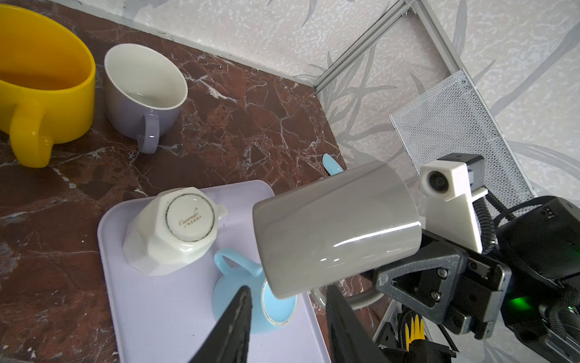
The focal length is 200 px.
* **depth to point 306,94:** 69.8 cm
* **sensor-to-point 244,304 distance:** 8.2 cm
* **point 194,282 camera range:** 28.1 cm
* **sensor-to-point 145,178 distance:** 28.8 cm
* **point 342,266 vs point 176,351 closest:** point 342,266
